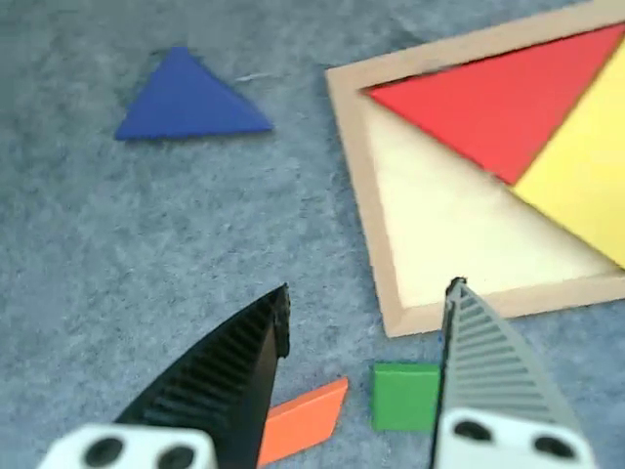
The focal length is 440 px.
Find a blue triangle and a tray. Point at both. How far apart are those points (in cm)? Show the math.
Blue triangle: pixel (186, 99), depth ≈ 17.3 cm
Tray: pixel (351, 165), depth ≈ 18.0 cm
Gap in the image plane ≈ 7.0 cm
Depth gap = 18.0 - 17.3 = 0.7 cm
Total distance = √(gap in the image plane² + depth gap²) = √(7.0² + 0.7²) = 7.0 cm
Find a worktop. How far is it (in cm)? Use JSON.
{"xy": [146, 244], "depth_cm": 20.6}
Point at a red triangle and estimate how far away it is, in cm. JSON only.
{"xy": [498, 103], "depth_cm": 16.8}
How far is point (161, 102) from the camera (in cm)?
17.4
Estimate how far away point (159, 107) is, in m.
0.175
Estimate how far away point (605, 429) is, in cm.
22.9
